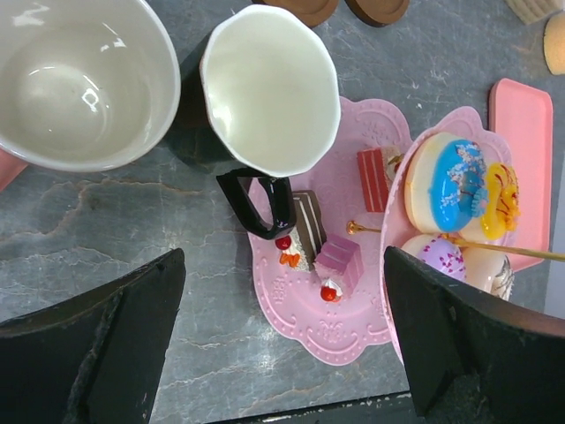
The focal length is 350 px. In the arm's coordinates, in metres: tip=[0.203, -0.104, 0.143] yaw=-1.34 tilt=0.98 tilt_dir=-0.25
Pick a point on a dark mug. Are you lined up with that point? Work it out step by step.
Dark mug: pixel (234, 183)
Spot straight below the gripper: (180, 233)
Gap right in the picture ≈ 0.023 m
Gap up in the picture ≈ 0.037 m
Picture right, in the arm's axes = (cos(yaw), sin(yaw)) = (cos(-1.34), sin(-1.34)) = (0.229, -0.973)
Picture up, in the arm's axes = (-sin(yaw), cos(yaw)) = (0.973, 0.229)
Move = gap right × picture right + gap up × picture up = 0.023 × (0.229, -0.973) + 0.037 × (0.973, 0.229) = (0.041, -0.014) m
New position = tip + move = (0.203, -0.104) + (0.041, -0.014) = (0.244, -0.118) m
Length of the move = √(0.041² + (-0.014)²) = 0.043 m
Lined up (within 0.02 m)? 0.043 ≥ 0.02, so no
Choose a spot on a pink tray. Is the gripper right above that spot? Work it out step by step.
Pink tray: pixel (334, 331)
Spot straight below the gripper: (180, 233)
Gap right in the picture ≈ 0.148 m
Gap up in the picture ≈ -0.106 m
Picture right, in the arm's axes = (cos(yaw), sin(yaw)) = (cos(-1.34), sin(-1.34)) = (0.229, -0.973)
Picture up, in the arm's axes = (-sin(yaw), cos(yaw)) = (0.973, 0.229)
Move = gap right × picture right + gap up × picture up = 0.148 × (0.229, -0.973) + (-0.106) × (0.973, 0.229) = (-0.069, -0.168) m
New position = tip + move = (0.203, -0.104) + (-0.069, -0.168) = (0.134, -0.272) m
Length of the move = √((-0.069)² + (-0.168)²) = 0.182 m
Lined up (within 0.02 m)? 0.182 ≥ 0.02, so no
